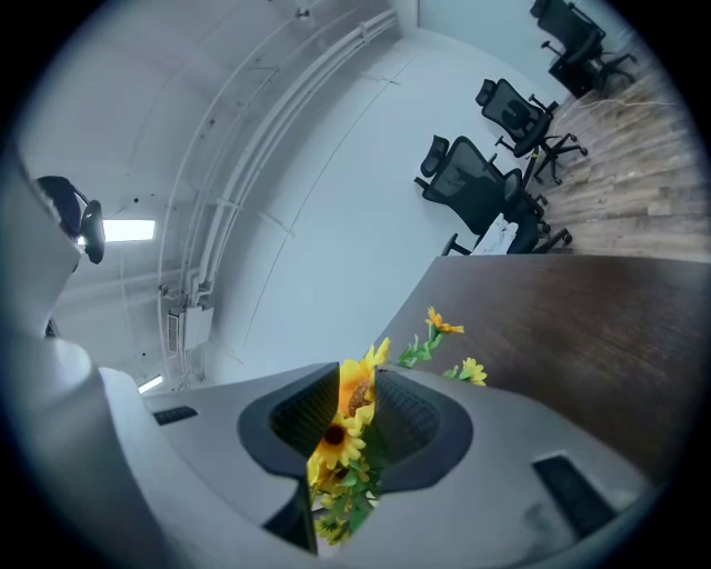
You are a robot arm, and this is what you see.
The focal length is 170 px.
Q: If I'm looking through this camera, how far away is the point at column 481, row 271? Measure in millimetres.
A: 306 millimetres from the camera.
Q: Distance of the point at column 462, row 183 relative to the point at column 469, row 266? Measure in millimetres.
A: Around 997 millimetres, point to point.
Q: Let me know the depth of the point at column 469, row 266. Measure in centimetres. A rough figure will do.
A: It's 37 centimetres away.
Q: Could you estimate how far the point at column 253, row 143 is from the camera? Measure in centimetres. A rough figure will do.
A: 126 centimetres or so.
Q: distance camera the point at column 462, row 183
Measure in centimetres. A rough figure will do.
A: The depth is 97 centimetres.
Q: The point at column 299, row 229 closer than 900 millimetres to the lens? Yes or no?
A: no
